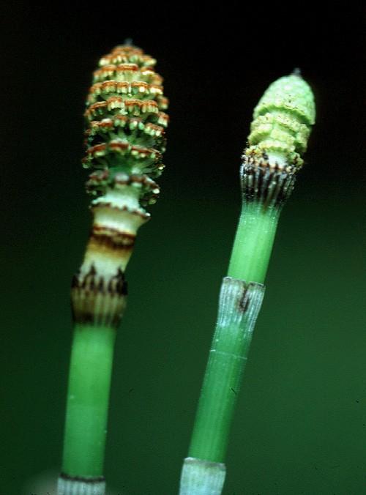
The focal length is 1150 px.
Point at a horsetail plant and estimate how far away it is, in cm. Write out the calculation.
Location: (247, 270)
Edge pixels: (197, 493), (296, 71)
Span in pixels = sqrt((296 - 197)^2 + (493 - 71)^2) = 433 px
Real span: about 6.3 cm
Distance = focal length * real span / span in pixels = 1150 * 6.3 / 433 = 16.7 cm
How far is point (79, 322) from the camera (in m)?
0.159
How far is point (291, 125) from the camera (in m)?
0.166
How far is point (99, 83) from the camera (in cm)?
16.3
